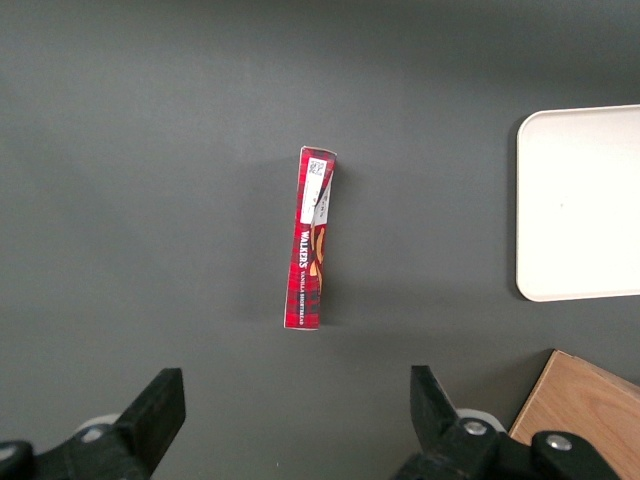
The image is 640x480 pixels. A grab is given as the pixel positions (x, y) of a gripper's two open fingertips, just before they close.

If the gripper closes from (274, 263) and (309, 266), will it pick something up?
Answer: No

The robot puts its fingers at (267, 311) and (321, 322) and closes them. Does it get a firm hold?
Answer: No

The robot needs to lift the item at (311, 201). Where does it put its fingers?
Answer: [[286, 235], [322, 239]]

